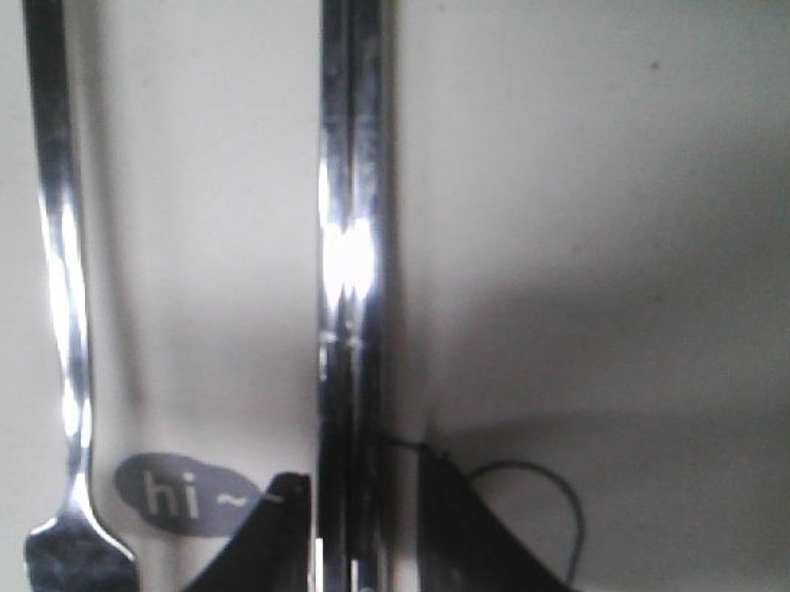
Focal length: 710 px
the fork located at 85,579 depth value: 13.6 cm.
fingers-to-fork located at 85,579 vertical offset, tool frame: 2.1 cm down.
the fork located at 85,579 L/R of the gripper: Left.
